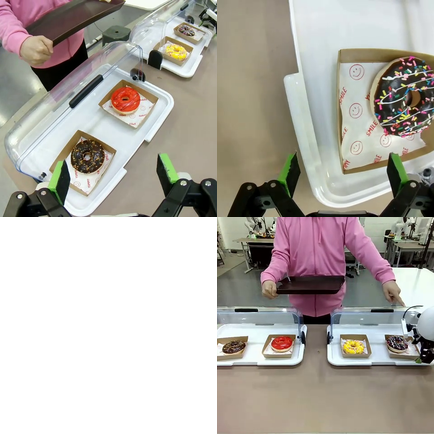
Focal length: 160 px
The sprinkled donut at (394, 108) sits 6.3 inches from the camera.
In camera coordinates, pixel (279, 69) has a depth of 6.7 inches.
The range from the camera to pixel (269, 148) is 7.3 inches.
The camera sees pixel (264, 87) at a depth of 6.7 inches.
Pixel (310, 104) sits 6.9 inches from the camera.
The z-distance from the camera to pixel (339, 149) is 7.2 inches.
